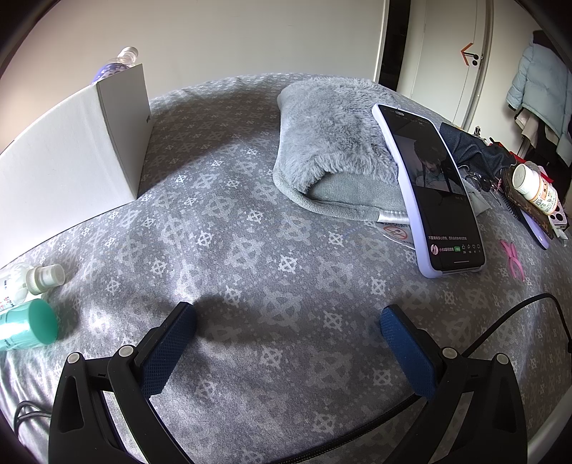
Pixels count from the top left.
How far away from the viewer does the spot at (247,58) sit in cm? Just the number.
77.4
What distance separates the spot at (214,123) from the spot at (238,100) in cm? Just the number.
9.9
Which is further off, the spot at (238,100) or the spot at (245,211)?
spot at (238,100)
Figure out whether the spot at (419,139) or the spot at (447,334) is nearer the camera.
spot at (447,334)
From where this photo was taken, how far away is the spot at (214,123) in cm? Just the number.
24.6
